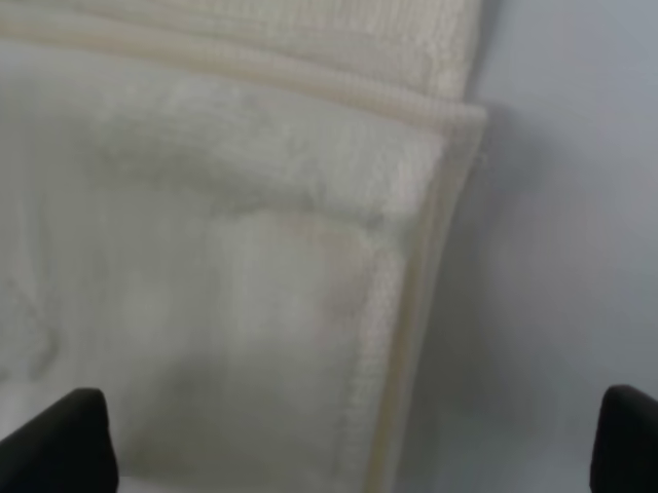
Prompt: For alignment with the cloth located at <414, 45>, how should the TCP move across and up or down in its own frame?
Options: right: 0.011 metres and down: 0.065 metres | right: 0.011 metres and up: 0.065 metres
Response: right: 0.011 metres and up: 0.065 metres

Prompt: How far ahead along the tool axis is the cloth located at <414, 45> from the TCP?
Response: 0.019 metres

